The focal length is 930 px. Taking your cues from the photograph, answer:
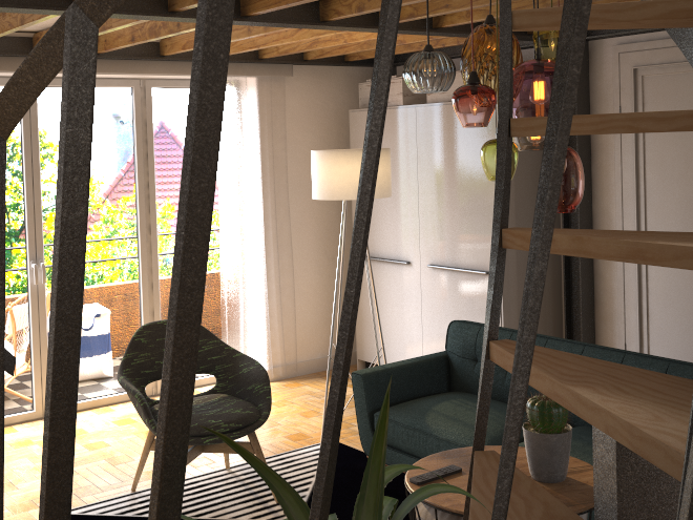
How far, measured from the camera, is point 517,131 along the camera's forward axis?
1.93 m

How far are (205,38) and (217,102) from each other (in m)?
0.07

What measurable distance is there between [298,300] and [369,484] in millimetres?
5930

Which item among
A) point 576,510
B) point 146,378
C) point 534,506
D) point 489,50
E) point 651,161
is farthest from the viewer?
point 651,161

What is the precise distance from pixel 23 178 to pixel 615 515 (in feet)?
17.2

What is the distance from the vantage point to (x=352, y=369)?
7.33m

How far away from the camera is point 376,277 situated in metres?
6.93

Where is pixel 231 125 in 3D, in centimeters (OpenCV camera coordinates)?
(-82, -96, 656)

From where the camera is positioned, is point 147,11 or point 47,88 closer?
point 147,11

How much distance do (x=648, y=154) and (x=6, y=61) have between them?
12.9ft

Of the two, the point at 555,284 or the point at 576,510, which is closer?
the point at 576,510

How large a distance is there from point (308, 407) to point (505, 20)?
15.3 feet

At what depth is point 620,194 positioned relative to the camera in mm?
5831

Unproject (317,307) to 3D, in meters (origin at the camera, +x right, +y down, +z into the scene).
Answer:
(-0.22, 0.36, 7.23)

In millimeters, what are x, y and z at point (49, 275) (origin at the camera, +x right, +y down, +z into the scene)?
(-1968, 105, 6129)

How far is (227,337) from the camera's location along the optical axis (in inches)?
264

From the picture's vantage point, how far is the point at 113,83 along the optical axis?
626 cm

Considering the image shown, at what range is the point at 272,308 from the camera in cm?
693

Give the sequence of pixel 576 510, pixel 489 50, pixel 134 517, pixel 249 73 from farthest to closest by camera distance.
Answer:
pixel 249 73 > pixel 134 517 > pixel 489 50 > pixel 576 510

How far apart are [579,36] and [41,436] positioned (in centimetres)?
548

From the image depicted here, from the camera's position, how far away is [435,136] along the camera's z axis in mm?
6275

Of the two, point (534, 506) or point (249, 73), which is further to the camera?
point (249, 73)

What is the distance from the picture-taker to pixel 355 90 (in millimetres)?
7284
